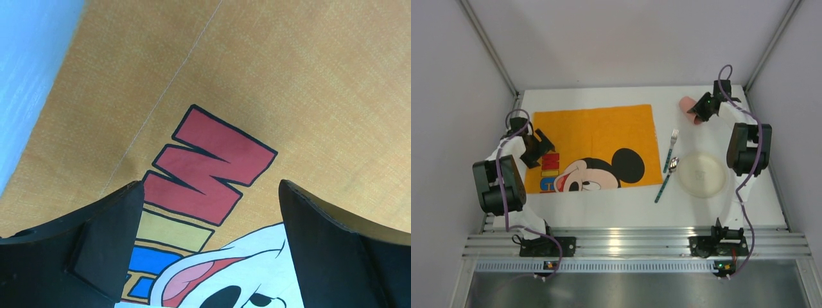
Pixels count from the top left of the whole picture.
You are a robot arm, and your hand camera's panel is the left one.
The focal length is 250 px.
Query: sideways move needed to align with the coloured letters at pixel (212,164)? Use a full sentence.
Result: The left/right displacement of the coloured letters at pixel (212,164) relative to the tool tip is 0.1 centimeters to the right.
Query: The coloured letters at pixel (212,164) — how far ahead of the fingertips along the approach axis? Use a full sentence.
Result: Along the tool axis, the coloured letters at pixel (212,164) sit beyond the tool tip by 2.1 centimeters.
